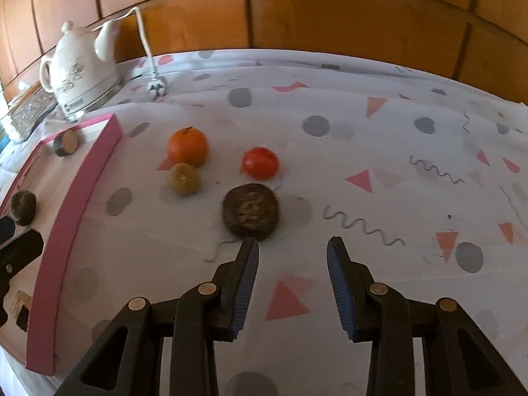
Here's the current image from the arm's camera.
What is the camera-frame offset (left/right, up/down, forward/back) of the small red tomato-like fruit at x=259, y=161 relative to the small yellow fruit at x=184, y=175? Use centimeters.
5.9 centimeters to the right, 1.1 centimeters up, 1.5 centimeters forward
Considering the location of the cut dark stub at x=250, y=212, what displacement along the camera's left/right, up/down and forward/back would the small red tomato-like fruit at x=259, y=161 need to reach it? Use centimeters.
0.1 centimeters to the left, 3.6 centimeters down, 3.7 centimeters back
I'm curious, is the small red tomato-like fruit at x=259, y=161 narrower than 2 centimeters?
no
